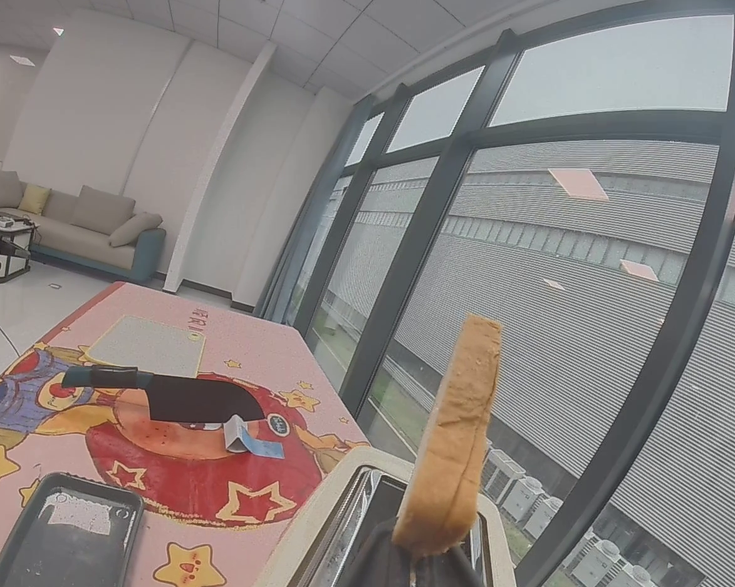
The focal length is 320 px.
how far between the spot at pixel 235,91 and the spot at pixel 543,220
I need it in centimeters. Number only. 366.0
How far does the spot at pixel 543,220 lie from the point of view of this shot, in centimeters? Number only. 125.3
What's nearer the camera in this picture, the spot at pixel 594,106 or the spot at pixel 645,475? spot at pixel 645,475
Is the distance from the camera to the spot at pixel 294,410 greater than the distance to the spot at pixel 607,248? No.
